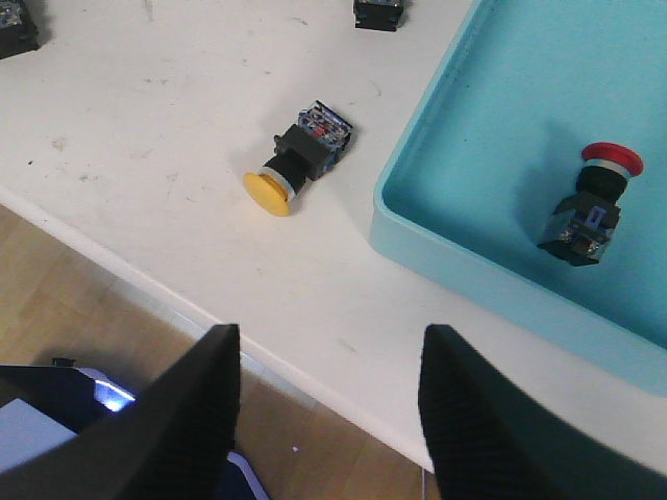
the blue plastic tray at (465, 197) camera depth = 37 cm
